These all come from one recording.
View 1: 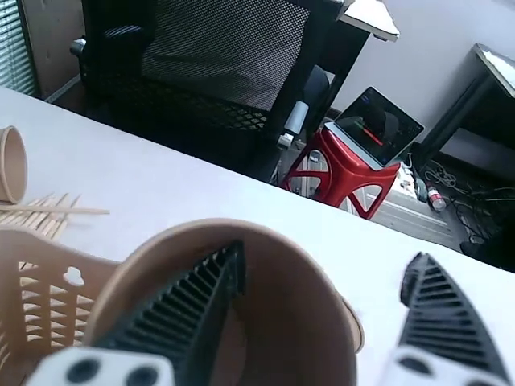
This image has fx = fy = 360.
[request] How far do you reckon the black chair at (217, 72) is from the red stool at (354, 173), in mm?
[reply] 550
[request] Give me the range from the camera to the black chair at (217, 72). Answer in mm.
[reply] 663
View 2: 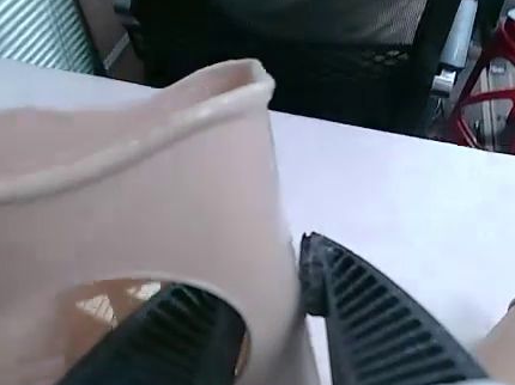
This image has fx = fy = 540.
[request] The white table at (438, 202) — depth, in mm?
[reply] 419
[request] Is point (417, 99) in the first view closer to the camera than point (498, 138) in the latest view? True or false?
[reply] false
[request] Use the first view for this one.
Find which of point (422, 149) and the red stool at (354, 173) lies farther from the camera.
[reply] point (422, 149)
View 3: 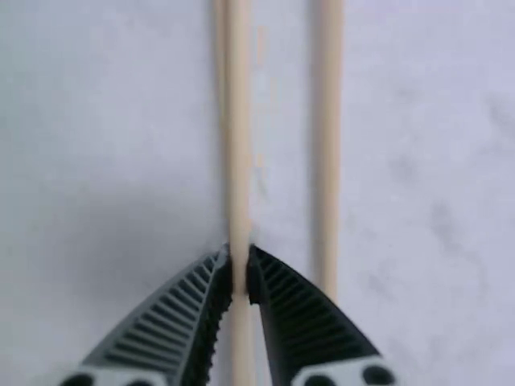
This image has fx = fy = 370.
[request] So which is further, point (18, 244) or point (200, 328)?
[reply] point (18, 244)
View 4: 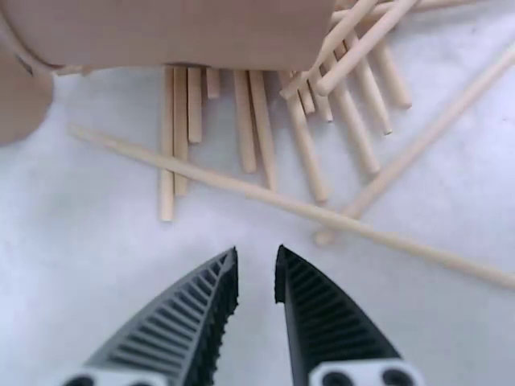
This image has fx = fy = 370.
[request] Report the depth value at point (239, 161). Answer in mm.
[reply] 183
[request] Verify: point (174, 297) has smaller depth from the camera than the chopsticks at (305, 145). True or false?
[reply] true
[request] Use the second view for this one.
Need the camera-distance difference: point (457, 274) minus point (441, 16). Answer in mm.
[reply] -245
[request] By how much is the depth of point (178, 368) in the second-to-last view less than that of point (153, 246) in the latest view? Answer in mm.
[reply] 97
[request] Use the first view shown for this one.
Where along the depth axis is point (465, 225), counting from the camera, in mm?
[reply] 1452
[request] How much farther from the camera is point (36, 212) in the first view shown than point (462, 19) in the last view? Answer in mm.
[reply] 175
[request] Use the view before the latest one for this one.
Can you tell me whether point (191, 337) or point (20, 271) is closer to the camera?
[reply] point (191, 337)
